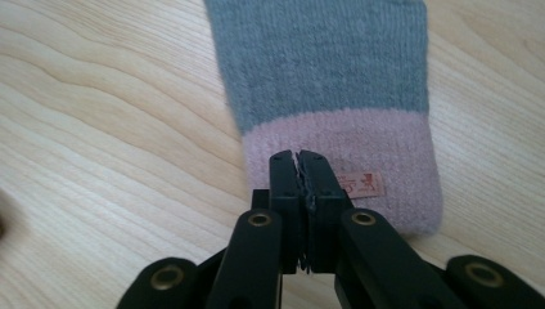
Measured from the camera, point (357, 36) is 14.1 cm away.
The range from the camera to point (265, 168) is 13.2 cm.
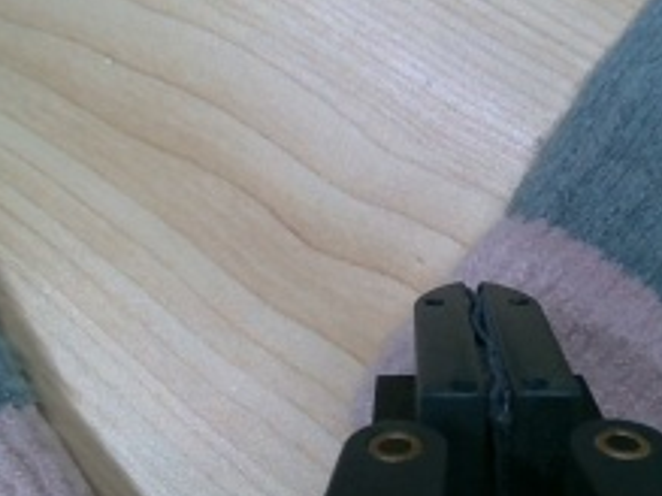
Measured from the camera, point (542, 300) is 11.6 cm away.
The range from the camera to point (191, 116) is 16.1 cm.
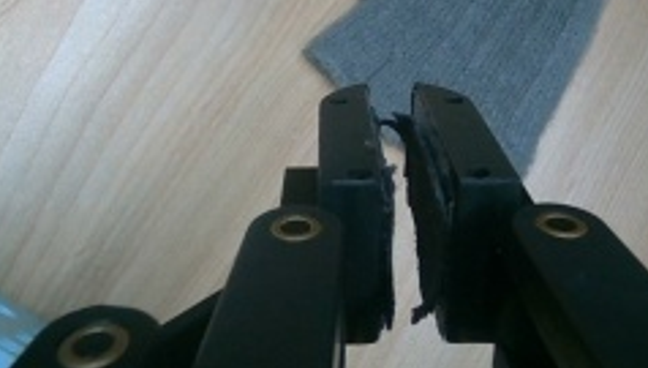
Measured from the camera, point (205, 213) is 20.3 cm away.
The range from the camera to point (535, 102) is 22.5 cm.
